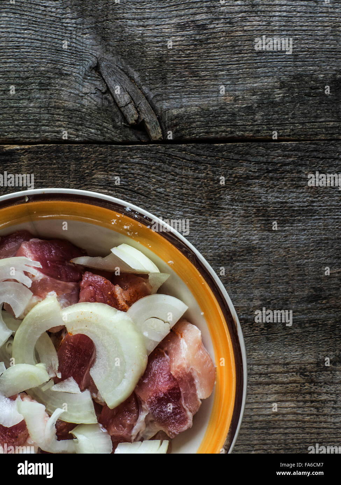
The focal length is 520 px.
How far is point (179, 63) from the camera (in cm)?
36.5
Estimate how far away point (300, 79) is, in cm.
36.9
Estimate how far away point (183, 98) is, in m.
0.365
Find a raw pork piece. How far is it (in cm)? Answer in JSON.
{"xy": [176, 381], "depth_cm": 30.8}
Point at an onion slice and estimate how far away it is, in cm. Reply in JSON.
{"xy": [110, 348], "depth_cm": 30.5}
